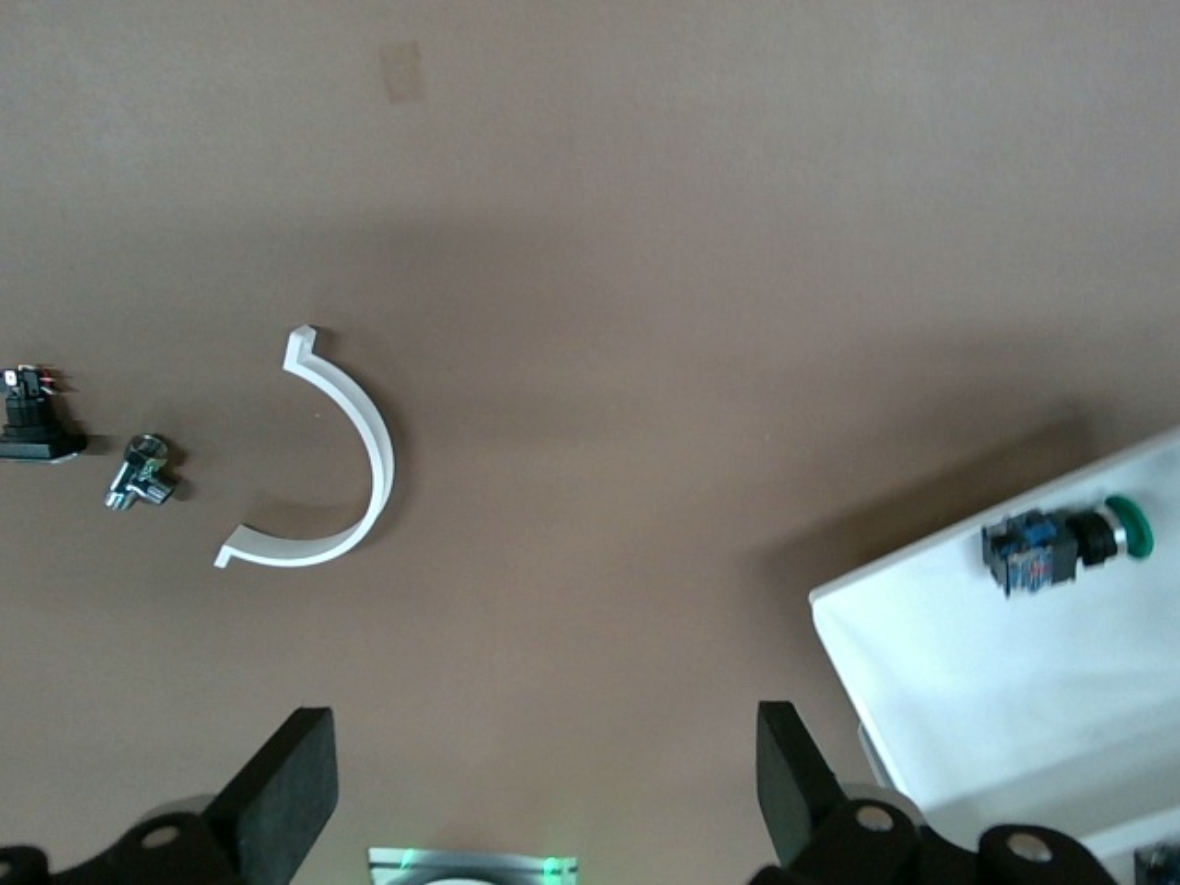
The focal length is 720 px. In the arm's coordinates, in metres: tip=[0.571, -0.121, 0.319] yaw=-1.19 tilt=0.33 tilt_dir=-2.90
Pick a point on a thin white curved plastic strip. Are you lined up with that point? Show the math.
Thin white curved plastic strip: pixel (382, 460)
Spot straight below the gripper: (601, 345)
Error right in the image: about -0.147 m
Error up in the image: about -0.072 m
Image right, in the arm's axes = (cos(yaw), sin(yaw)) = (cos(-1.19), sin(-1.19)) = (0.372, -0.928)
Image up, in the arm's axes = (-sin(yaw), cos(yaw)) = (0.928, 0.372)
Move = error right * image right + error up * image up = -0.147 * (0.372, -0.928) + (-0.072) * (0.928, 0.372) = (-0.121, 0.110) m
New position = tip + move = (0.571, -0.121) + (-0.121, 0.110) = (0.450, -0.011) m
Length of the move = sqrt((-0.121)^2 + 0.110^2) = 0.164 m
Lined up (within 0.02 m)? 0.164 >= 0.02, so no
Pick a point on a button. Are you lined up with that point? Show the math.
Button: pixel (1055, 544)
Spot straight below the gripper: (601, 345)
Error right in the image: about 0.272 m
Error up in the image: about -0.104 m
Image right, in the arm's axes = (cos(yaw), sin(yaw)) = (cos(-1.19), sin(-1.19)) = (0.372, -0.928)
Image up, in the arm's axes = (-sin(yaw), cos(yaw)) = (0.928, 0.372)
Move = error right * image right + error up * image up = 0.272 * (0.372, -0.928) + (-0.104) * (0.928, 0.372) = (0.005, -0.291) m
New position = tip + move = (0.571, -0.121) + (0.005, -0.291) = (0.576, -0.412) m
Length of the move = sqrt(0.005^2 + (-0.291)^2) = 0.291 m
Lined up (within 0.02 m)? 0.291 >= 0.02, so no
